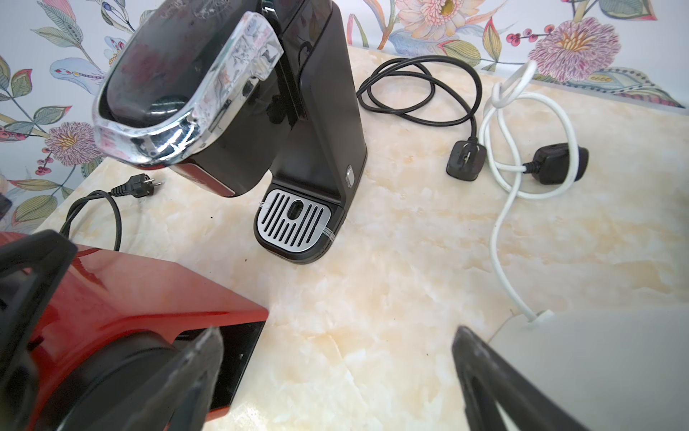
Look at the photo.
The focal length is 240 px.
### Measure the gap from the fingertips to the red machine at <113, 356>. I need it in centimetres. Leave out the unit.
12.4

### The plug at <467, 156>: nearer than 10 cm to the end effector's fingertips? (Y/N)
N

